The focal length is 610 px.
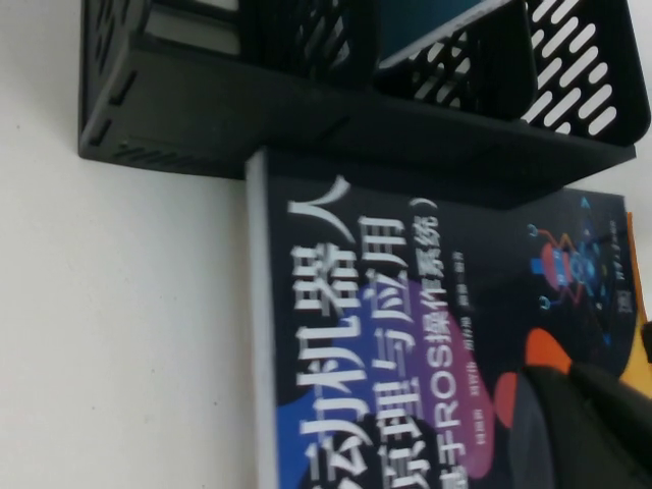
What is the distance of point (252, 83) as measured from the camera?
0.232 m

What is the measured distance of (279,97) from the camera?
0.799 ft

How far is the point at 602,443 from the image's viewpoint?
0.269 feet

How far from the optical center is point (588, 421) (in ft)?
0.289

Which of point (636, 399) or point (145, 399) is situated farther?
point (145, 399)

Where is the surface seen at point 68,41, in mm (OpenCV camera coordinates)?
(-124, -104, 305)

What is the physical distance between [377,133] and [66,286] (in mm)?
155

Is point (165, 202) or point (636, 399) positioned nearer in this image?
point (636, 399)

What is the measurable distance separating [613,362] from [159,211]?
0.924 feet

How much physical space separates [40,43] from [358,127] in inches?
6.29

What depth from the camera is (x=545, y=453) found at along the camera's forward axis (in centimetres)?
8.9

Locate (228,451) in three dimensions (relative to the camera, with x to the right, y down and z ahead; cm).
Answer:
(-4.2, 9.0, 27.9)

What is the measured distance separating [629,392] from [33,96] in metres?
0.282

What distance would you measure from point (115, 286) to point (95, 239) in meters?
0.024

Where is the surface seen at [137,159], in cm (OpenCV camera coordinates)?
(-8.8, -4.4, 29.4)

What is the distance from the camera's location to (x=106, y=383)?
264 millimetres

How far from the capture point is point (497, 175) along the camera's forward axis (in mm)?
349

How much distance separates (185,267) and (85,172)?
0.065m

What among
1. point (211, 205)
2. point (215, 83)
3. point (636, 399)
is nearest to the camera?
point (636, 399)

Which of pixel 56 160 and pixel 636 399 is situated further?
pixel 56 160

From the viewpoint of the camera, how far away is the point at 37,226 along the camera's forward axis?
10.83 inches

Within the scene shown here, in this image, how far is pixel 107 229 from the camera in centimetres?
29.0

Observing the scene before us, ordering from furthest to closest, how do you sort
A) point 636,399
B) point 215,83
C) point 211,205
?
point 211,205, point 215,83, point 636,399
